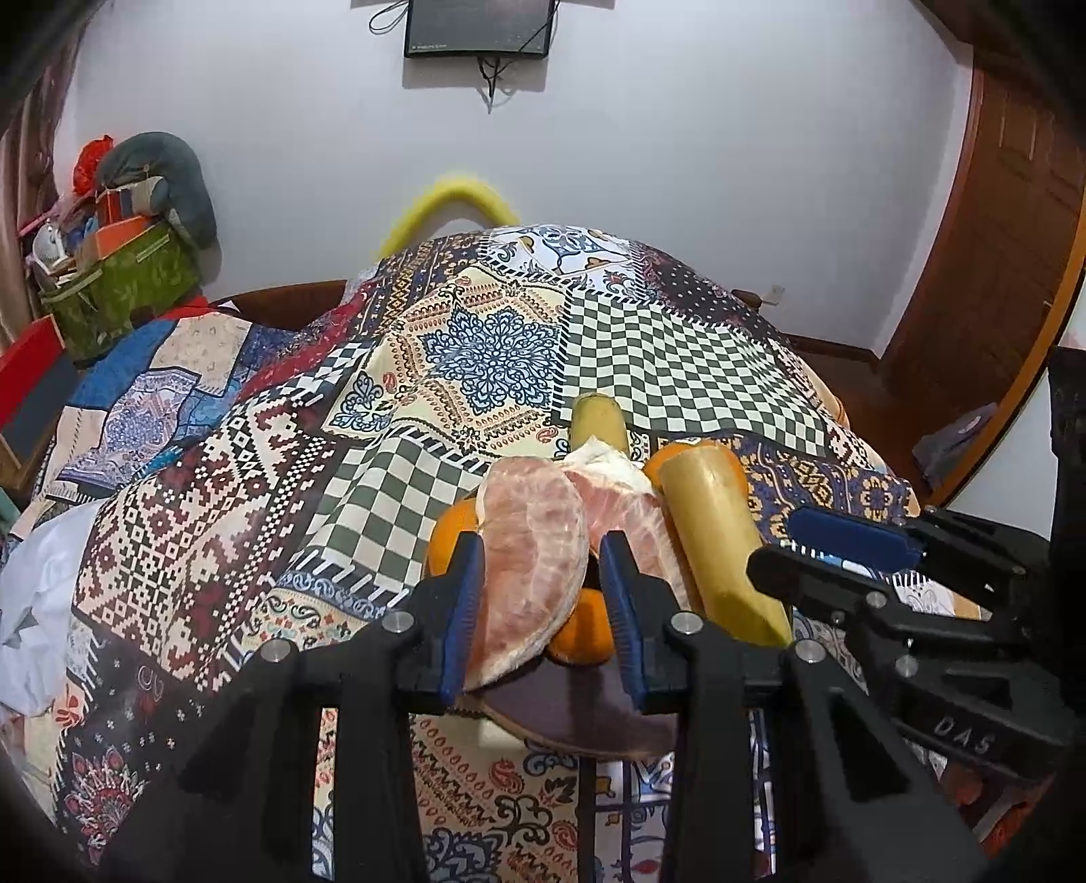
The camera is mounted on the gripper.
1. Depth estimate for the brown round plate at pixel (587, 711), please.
Looking through the camera, the brown round plate at pixel (587, 711) is about 149 mm away.
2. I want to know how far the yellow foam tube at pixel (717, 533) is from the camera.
The camera sees the yellow foam tube at pixel (717, 533) at a depth of 162 mm.
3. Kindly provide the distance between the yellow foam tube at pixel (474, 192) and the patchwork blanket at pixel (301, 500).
The distance from the yellow foam tube at pixel (474, 192) to the patchwork blanket at pixel (301, 500) is 1179 mm.
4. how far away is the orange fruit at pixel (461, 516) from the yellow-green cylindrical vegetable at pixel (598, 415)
The straight-line distance between the yellow-green cylindrical vegetable at pixel (598, 415) and the orange fruit at pixel (461, 516) is 120 mm.
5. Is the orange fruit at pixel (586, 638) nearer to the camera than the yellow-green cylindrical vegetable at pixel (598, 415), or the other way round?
For the yellow-green cylindrical vegetable at pixel (598, 415) versus the orange fruit at pixel (586, 638), closer to the camera is the orange fruit.
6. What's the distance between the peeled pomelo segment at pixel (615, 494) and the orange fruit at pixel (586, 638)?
In the real scene, the peeled pomelo segment at pixel (615, 494) and the orange fruit at pixel (586, 638) are separated by 68 mm, point to point.
